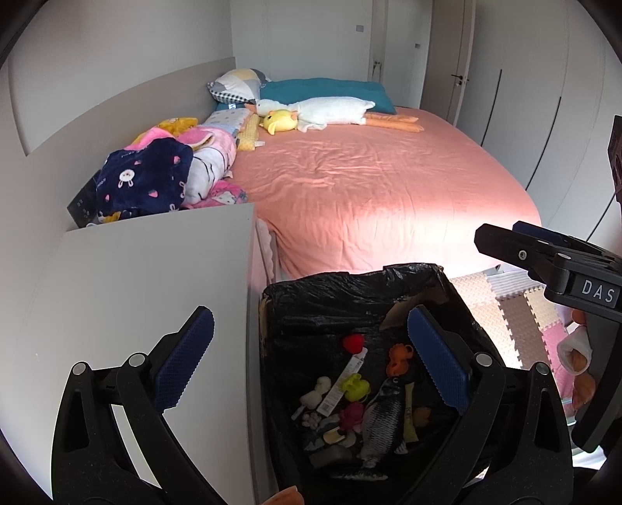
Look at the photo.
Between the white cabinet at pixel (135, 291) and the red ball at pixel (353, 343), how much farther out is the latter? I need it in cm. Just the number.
22.0
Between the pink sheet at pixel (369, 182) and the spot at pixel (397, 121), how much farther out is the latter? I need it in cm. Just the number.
43.3
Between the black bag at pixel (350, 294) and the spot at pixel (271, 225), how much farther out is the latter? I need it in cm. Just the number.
37.9
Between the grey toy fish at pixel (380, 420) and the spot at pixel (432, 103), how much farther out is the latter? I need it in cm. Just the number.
195.0
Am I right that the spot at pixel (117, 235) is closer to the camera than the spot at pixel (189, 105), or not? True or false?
True.
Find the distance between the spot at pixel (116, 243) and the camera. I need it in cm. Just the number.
30.3
